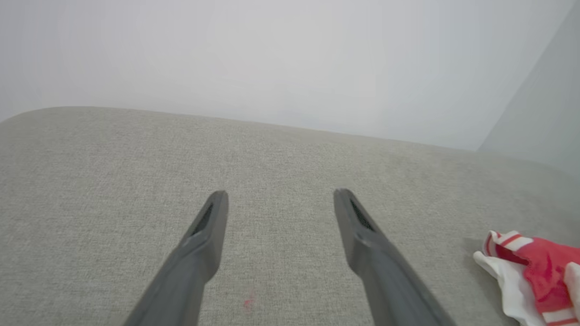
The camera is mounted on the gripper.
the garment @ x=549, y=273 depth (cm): 22.1
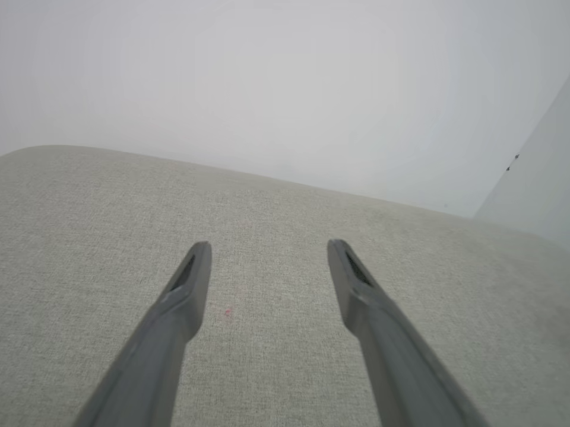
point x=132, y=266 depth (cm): 25.7
